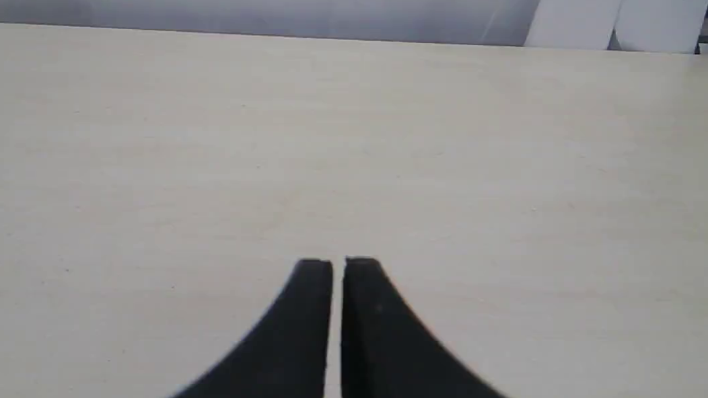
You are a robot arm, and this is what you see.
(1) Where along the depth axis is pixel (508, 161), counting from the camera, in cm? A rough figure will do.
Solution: around 50cm
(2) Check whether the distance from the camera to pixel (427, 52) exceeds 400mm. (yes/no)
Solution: yes
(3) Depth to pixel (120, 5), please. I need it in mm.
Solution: around 665mm
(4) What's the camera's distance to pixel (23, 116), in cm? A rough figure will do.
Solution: around 48cm
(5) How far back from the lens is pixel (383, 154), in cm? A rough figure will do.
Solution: around 49cm
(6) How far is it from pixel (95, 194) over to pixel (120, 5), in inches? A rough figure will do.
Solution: around 14in
